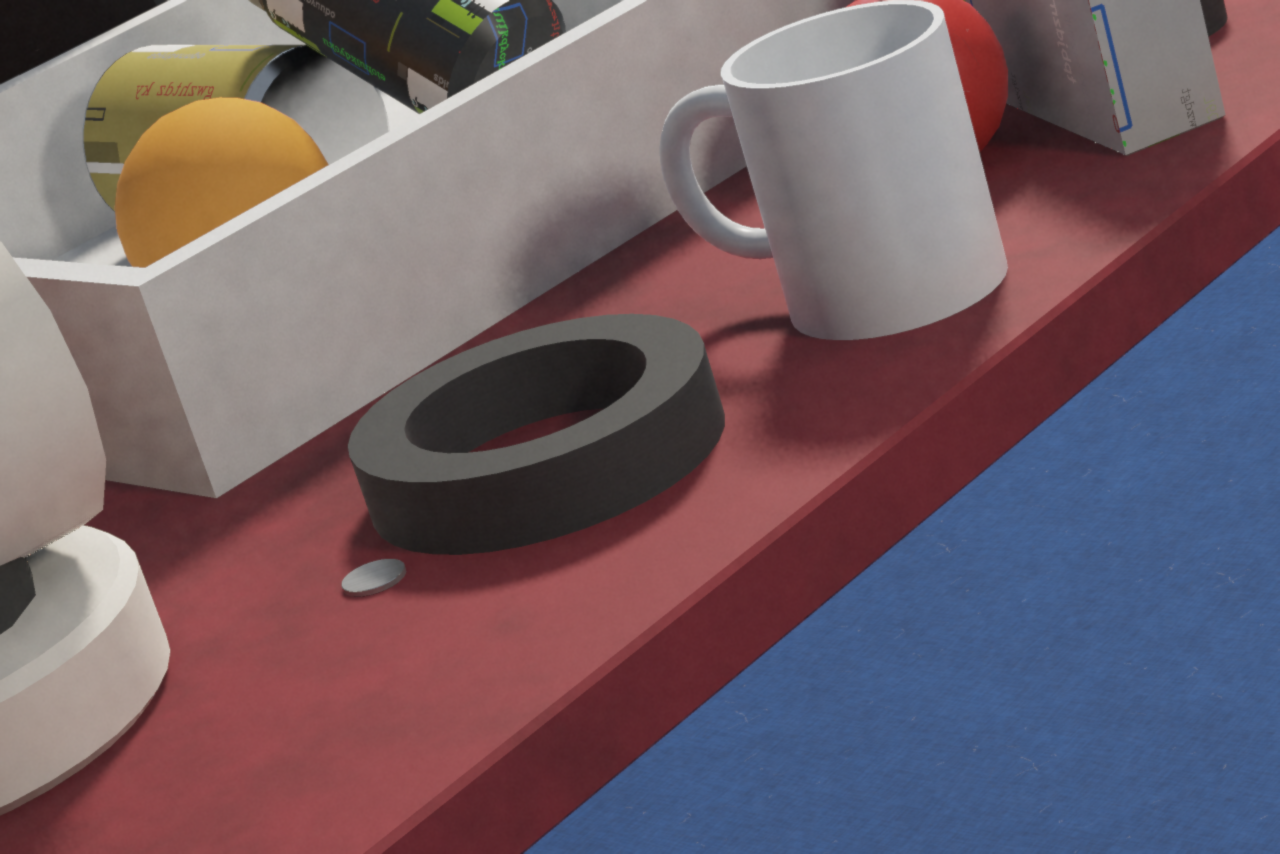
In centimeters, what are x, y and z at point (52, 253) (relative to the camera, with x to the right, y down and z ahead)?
(-24.1, -7.1, 131.6)

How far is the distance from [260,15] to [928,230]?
0.486m

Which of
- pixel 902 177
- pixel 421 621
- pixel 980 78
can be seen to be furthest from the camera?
pixel 980 78

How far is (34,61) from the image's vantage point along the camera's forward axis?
1446 millimetres

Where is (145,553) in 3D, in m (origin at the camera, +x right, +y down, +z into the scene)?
(-0.154, 0.039, 1.000)

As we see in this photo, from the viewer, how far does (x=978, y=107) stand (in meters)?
1.082

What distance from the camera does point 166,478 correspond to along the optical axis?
1.042 meters

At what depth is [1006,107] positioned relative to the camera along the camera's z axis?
3.802 feet

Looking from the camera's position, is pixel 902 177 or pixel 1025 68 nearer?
pixel 902 177

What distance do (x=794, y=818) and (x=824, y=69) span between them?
51.33 inches

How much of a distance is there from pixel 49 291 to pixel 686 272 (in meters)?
0.215

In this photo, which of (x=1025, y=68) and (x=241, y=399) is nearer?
(x=241, y=399)

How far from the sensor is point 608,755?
2.751ft

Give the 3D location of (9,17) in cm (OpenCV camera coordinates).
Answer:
(-28.1, -18.2, 142.9)

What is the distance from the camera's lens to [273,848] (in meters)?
0.796

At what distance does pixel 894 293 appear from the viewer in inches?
38.78

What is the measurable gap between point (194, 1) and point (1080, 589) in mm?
1267

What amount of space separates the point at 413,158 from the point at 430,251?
0.106 ft

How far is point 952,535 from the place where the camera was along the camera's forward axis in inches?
102.99

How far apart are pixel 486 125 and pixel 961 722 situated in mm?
1308

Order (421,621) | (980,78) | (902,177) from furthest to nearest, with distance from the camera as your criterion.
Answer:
1. (980,78)
2. (902,177)
3. (421,621)

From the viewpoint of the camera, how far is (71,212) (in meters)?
1.320
